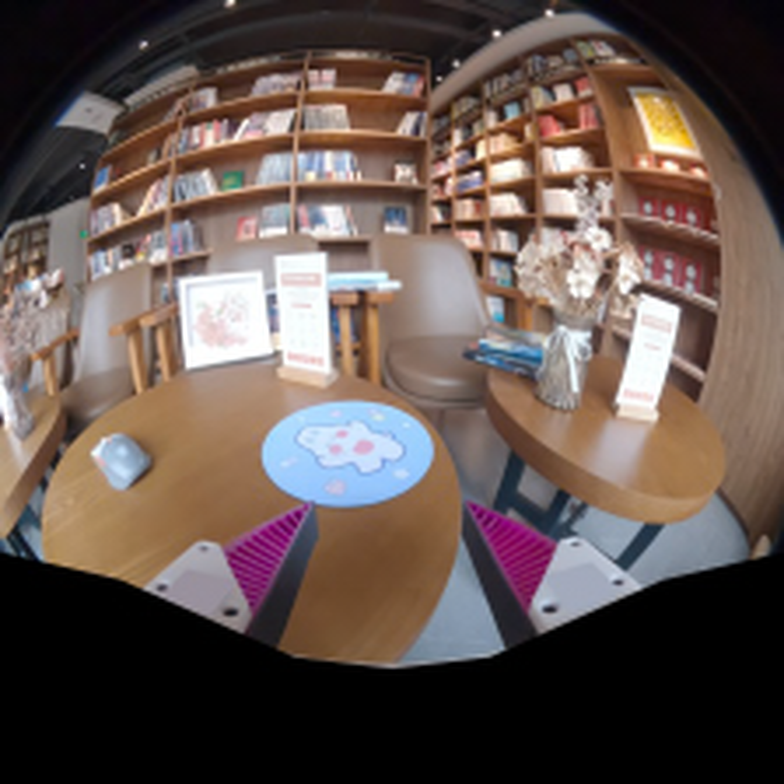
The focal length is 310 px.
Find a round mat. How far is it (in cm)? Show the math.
Location: (348, 449)
Opposite edges: (264, 455), (432, 455)
Apparent size = 432 - 264 = 168 px
Physical size ≈ 19.4 cm
Depth = focal length × physical size / apparent size = 310 × 19.4 / 168 = 35.8 cm
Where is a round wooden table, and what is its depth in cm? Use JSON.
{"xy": [211, 526], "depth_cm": 22.7}
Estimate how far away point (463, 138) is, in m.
2.582
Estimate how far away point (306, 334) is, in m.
0.483
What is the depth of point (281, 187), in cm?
147.4
